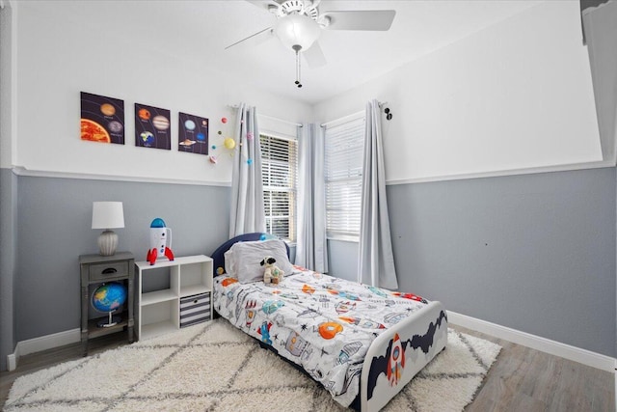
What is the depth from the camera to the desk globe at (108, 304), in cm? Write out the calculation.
Edges: (109, 282), (109, 327)
Physical size across the line of sight ≈ 35.4 cm
Apparent size = 327 - 282 = 45 px
Focal length ≈ 270 px
Distance = focal length × physical size / apparent size = 270 × 35.4 / 45 = 212.4 cm
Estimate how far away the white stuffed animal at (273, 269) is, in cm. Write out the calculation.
Edges: (271, 256), (271, 284)
Physical size across the line of sight ≈ 27.1 cm
Apparent size = 284 - 256 = 28 px
Distance = focal length × physical size / apparent size = 270 × 27.1 / 28 = 261.3 cm
